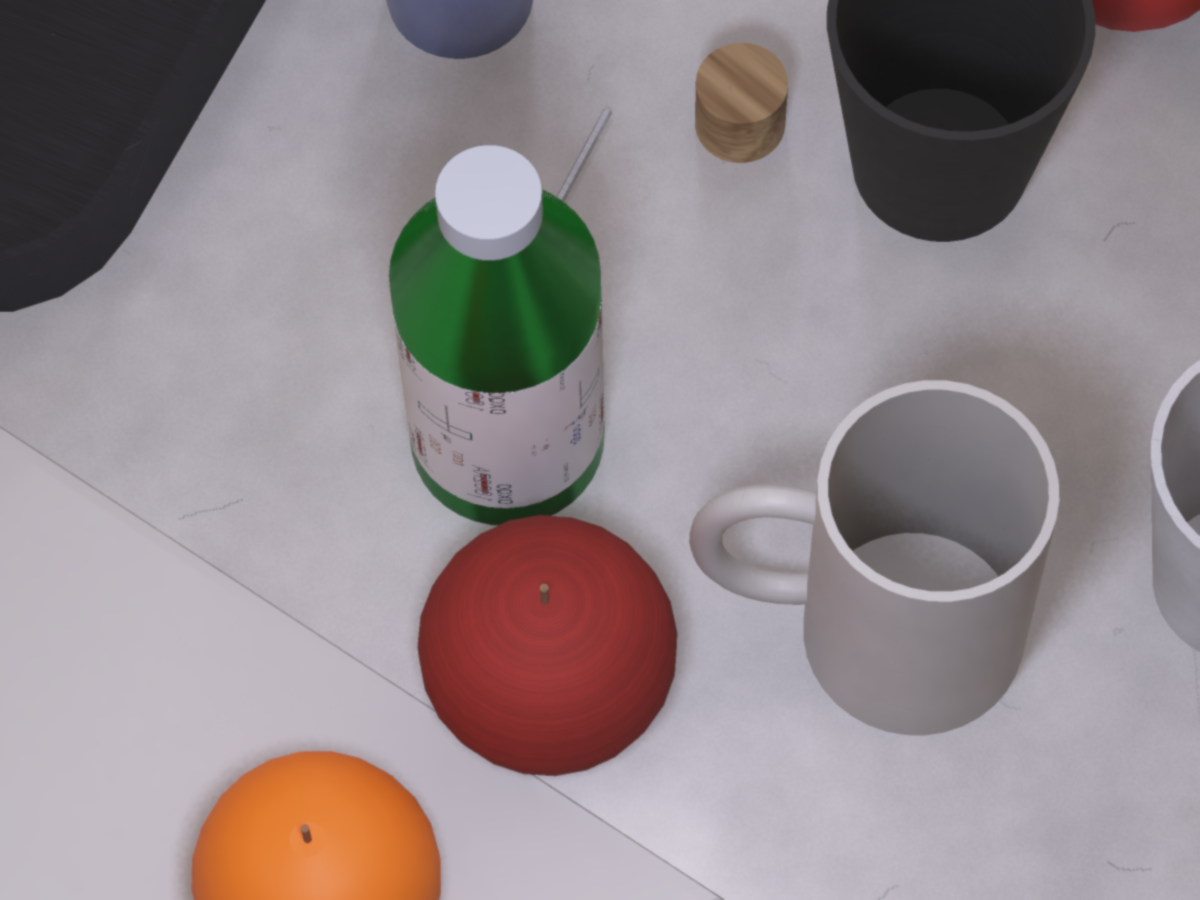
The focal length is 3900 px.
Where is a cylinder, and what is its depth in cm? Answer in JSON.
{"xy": [741, 102], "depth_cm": 127.2}
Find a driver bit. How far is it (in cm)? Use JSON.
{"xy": [584, 154], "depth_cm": 129.3}
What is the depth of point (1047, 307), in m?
1.271
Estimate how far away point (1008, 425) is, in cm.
113.9
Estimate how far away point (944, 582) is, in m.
1.228
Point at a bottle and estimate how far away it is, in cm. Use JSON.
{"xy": [499, 341], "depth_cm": 112.9}
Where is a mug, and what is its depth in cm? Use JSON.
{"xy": [916, 524], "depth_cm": 122.8}
